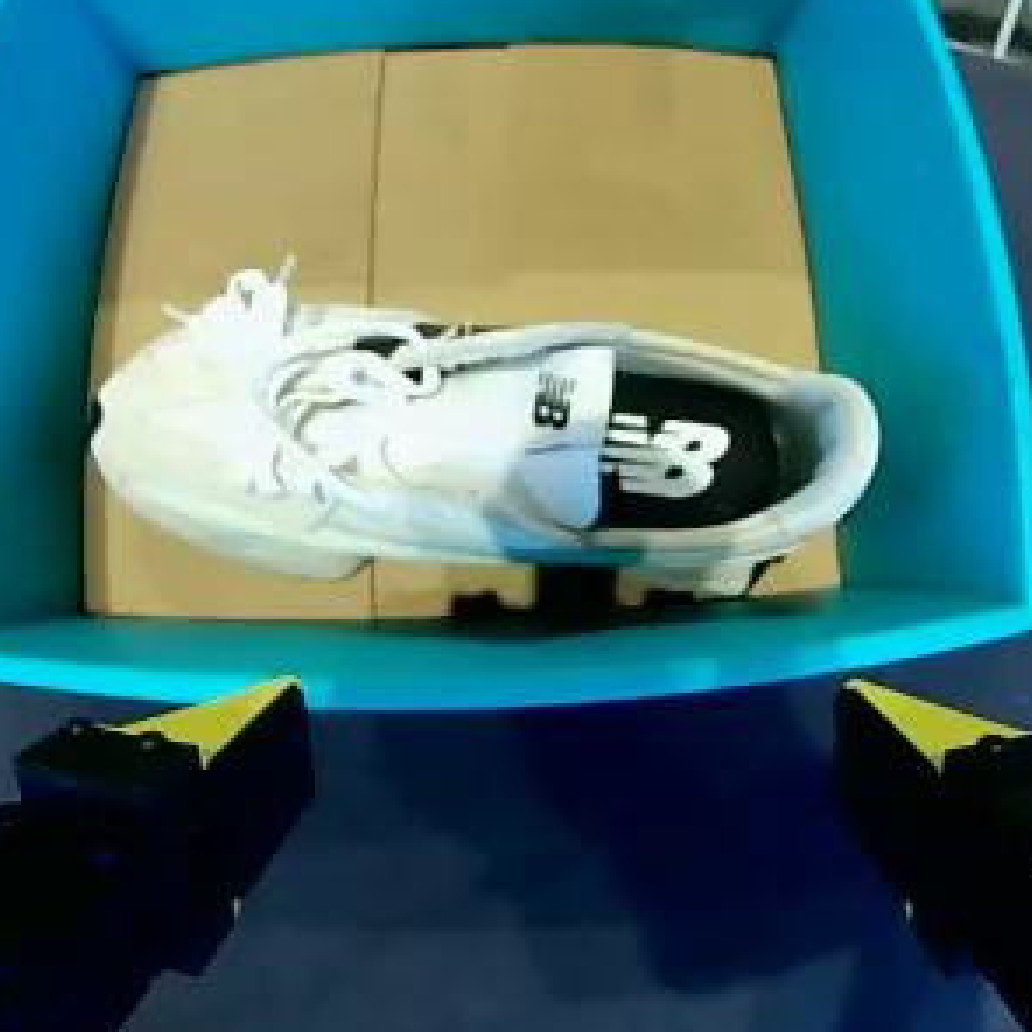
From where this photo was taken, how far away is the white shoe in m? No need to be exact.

0.21

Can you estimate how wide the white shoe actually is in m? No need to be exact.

0.07

